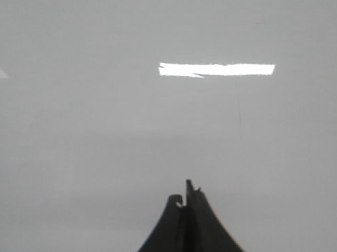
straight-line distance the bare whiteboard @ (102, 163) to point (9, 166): 100 mm
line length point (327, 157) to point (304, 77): 88 mm
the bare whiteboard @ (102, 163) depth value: 366 mm
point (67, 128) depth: 365 mm
